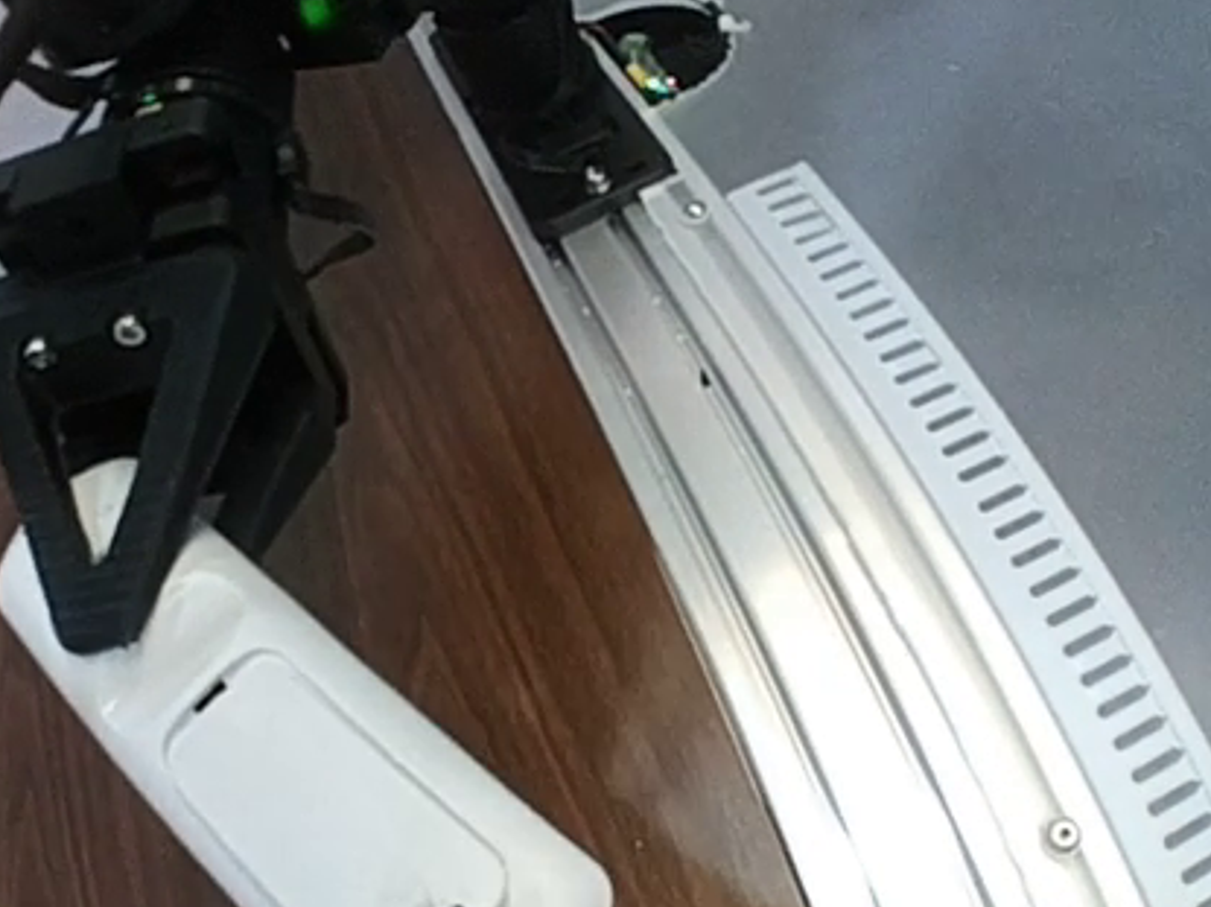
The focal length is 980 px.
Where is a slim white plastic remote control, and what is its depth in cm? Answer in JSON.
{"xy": [404, 882], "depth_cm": 13.7}
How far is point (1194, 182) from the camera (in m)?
0.304
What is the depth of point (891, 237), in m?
0.347
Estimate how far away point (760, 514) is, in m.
0.317
